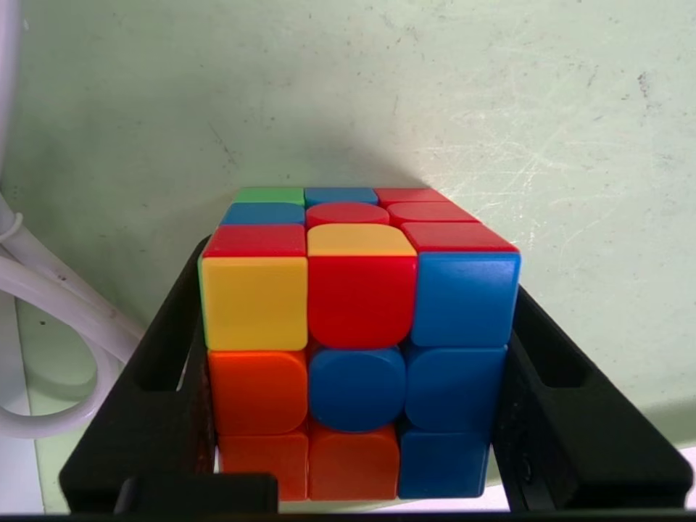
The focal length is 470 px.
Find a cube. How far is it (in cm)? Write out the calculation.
Position in the image: (356, 341)
Edges: (308, 280), (415, 280)
Size in the image = 415 - 308 = 107 px
Real size ~ 2.0 cm
Distance from the camera = focal length * real size / size in the image = 470 * 2.0 / 107 = 8.8 cm
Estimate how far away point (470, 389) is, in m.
0.09
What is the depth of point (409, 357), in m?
0.09
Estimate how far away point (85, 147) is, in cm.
12.5
